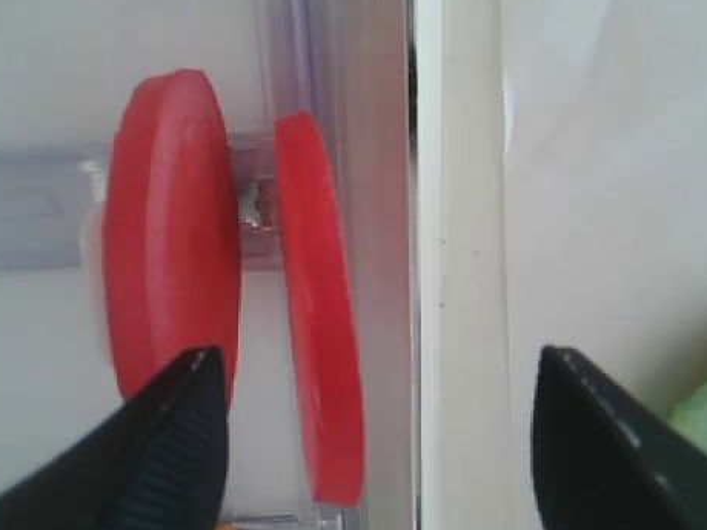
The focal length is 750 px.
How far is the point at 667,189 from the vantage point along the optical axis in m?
0.20

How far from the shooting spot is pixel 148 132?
5.12 inches

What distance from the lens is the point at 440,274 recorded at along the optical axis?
0.708 feet

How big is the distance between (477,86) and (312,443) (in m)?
0.10

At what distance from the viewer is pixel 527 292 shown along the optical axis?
21.9 cm

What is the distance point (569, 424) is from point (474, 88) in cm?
11.4

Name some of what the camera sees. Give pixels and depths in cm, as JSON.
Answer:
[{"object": "cream tray", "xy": [457, 254], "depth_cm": 21.3}]

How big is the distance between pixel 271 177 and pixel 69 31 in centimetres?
6.2

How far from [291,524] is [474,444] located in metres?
0.07

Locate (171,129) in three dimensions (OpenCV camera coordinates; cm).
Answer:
(-3.3, -2.4, 13.6)

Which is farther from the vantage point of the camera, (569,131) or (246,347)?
(246,347)

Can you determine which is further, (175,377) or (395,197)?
(395,197)

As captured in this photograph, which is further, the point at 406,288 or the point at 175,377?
the point at 406,288

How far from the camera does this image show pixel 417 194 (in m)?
0.20

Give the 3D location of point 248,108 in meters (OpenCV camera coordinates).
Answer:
(-0.028, -0.041, 0.196)

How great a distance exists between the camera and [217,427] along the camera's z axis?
0.379ft

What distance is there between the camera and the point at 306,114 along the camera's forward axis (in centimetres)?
15.3

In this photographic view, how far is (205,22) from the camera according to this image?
18.6 cm
